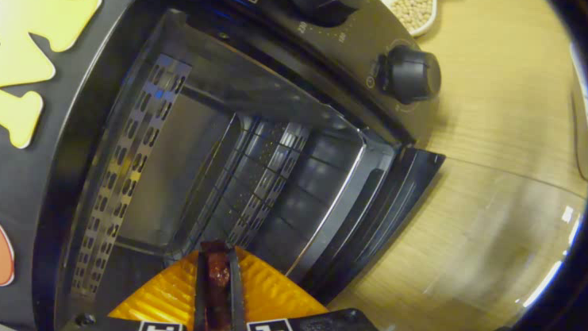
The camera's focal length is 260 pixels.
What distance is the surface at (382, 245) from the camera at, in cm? About 14.0cm from the camera.
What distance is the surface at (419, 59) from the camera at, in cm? About 10.1cm from the camera.
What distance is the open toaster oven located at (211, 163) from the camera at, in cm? About 29.2cm from the camera.
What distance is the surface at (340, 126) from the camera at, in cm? About 14.8cm from the camera.
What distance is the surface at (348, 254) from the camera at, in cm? About 14.7cm from the camera.
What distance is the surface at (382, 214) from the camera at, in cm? About 14.5cm from the camera.
